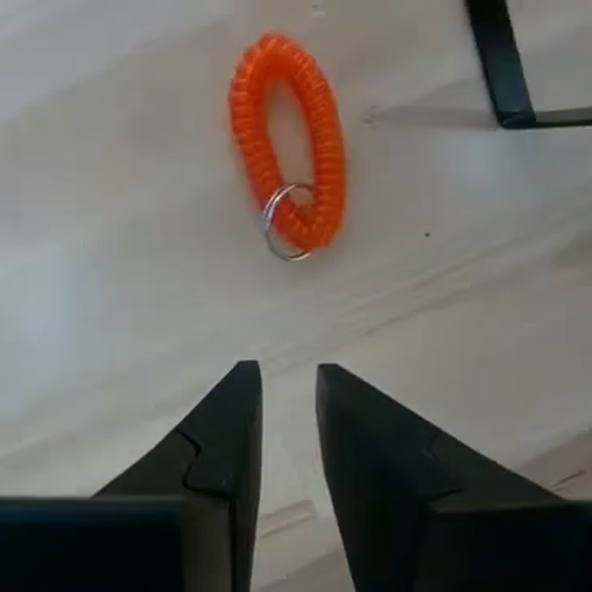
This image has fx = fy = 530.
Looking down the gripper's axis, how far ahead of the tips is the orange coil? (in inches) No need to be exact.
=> 3 inches
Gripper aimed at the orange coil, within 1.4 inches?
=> No
